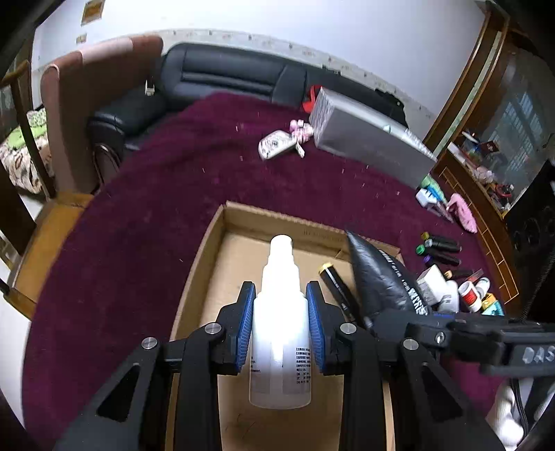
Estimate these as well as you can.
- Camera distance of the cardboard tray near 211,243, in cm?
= 16.2
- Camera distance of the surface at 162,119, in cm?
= 93.9
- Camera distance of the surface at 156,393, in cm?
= 4.4
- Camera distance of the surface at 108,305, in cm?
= 11.9
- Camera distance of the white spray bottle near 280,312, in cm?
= 8.3
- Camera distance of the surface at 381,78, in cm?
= 110.7
